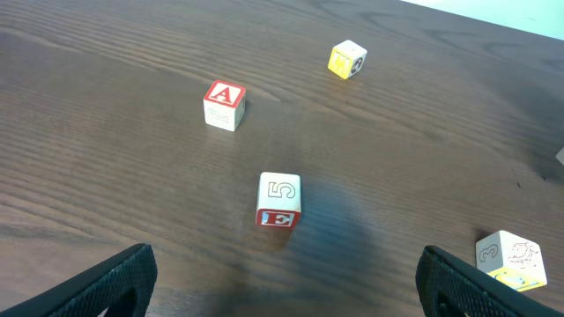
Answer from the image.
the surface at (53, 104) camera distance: 259 millimetres
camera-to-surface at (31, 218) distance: 197 millimetres
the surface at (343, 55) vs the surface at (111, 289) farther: the surface at (343, 55)
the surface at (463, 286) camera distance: 72 millimetres
